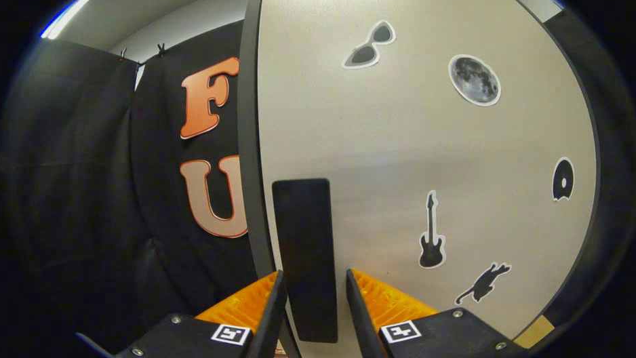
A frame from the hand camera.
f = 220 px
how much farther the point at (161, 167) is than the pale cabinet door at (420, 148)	51.2 centimetres
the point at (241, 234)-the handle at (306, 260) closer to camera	the handle at (306, 260)
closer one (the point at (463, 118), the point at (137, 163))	the point at (463, 118)
